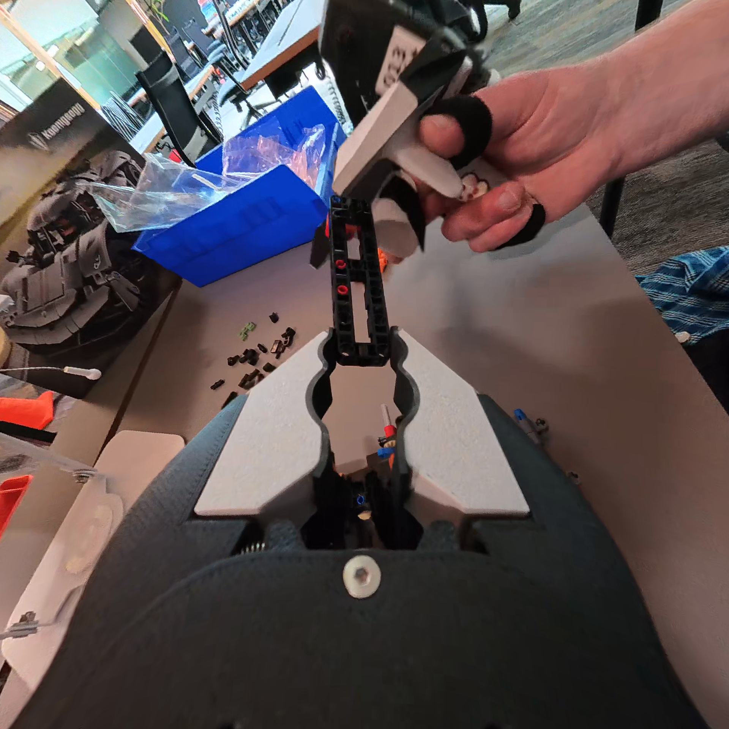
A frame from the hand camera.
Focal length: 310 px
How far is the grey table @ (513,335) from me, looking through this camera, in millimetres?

approximately 228 mm

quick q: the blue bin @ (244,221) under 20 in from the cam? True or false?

true

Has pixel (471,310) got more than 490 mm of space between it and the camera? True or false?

false

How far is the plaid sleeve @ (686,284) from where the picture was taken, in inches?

approximately 10.8 in

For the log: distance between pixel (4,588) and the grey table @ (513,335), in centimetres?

approximately 61.4 cm

